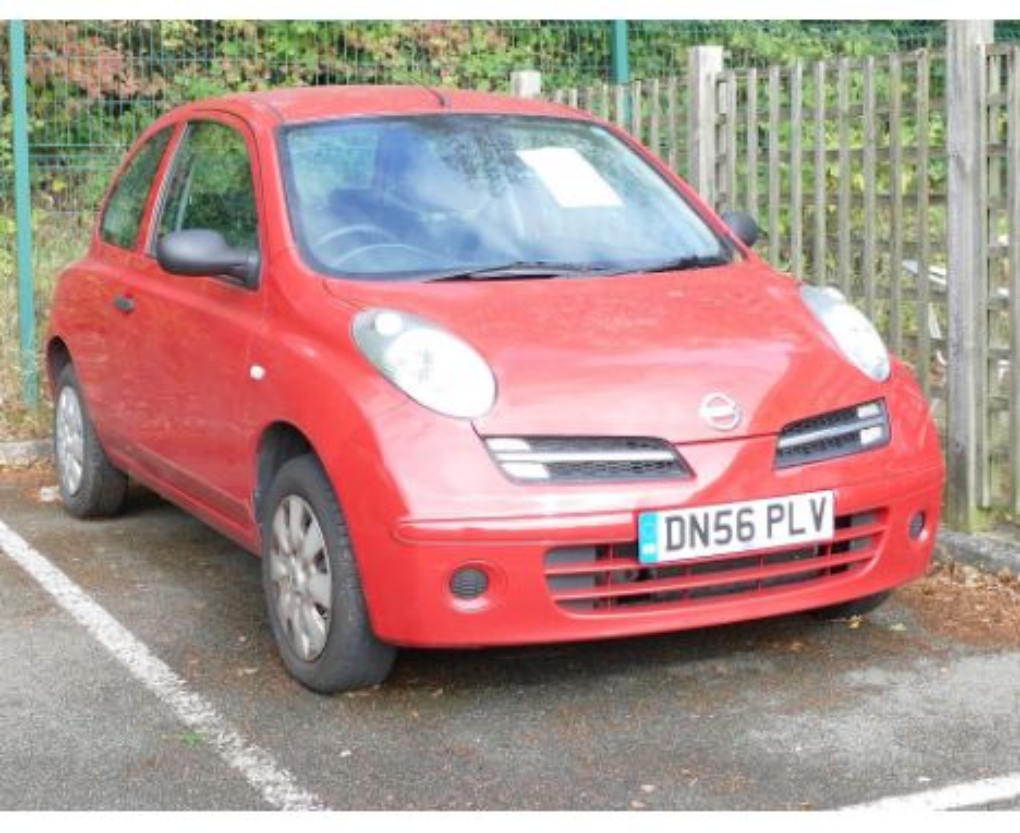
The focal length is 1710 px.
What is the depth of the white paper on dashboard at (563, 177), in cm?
544.9
